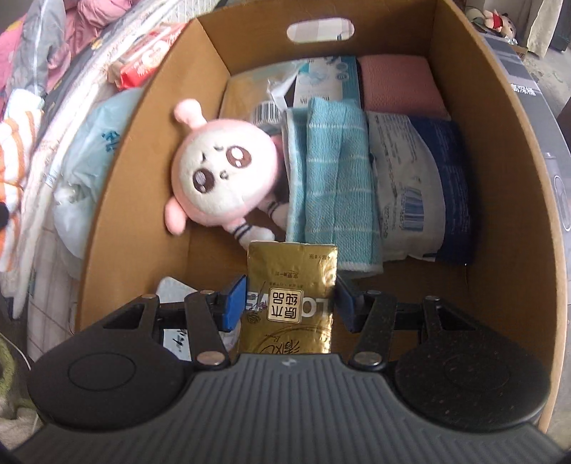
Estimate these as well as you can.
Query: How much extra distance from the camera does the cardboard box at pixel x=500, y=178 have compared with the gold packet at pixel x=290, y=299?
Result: 3.0 centimetres
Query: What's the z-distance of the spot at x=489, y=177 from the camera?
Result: 16.0 centimetres
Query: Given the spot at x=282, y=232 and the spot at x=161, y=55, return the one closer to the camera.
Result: the spot at x=282, y=232
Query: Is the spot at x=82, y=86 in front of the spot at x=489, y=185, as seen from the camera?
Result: no
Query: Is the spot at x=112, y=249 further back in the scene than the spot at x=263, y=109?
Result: no
